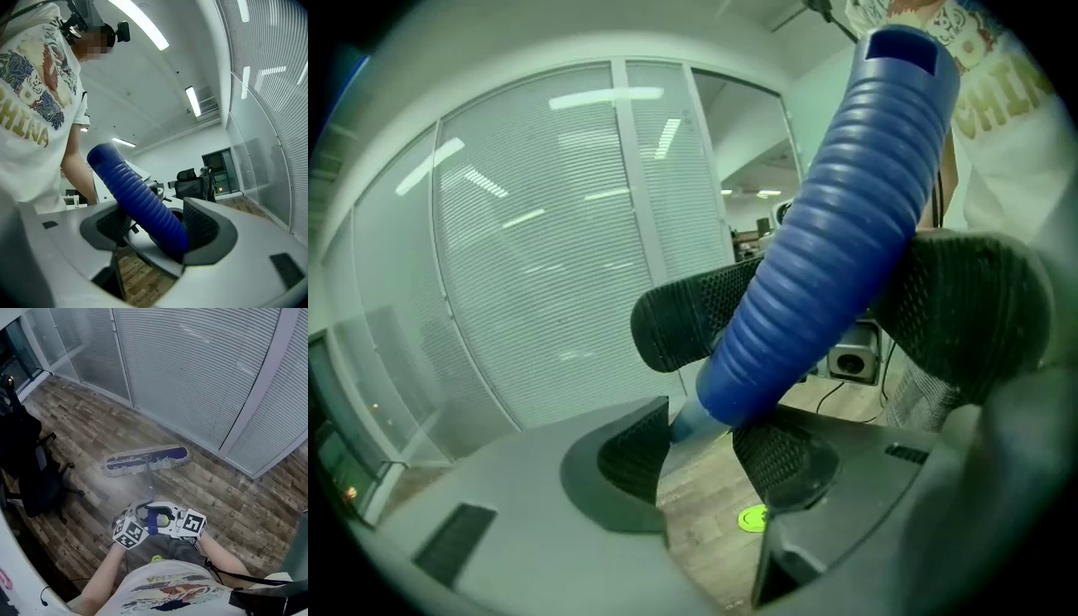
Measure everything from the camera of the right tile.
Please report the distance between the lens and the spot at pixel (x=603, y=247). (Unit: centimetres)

86.1 centimetres

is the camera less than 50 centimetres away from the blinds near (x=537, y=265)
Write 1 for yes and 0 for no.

0

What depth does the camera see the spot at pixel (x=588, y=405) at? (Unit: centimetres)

98.9 centimetres

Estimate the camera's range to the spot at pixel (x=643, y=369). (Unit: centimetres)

109.0 centimetres

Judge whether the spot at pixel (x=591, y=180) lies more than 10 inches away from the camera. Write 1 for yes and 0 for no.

1

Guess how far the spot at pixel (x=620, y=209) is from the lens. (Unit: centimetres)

85.1 centimetres

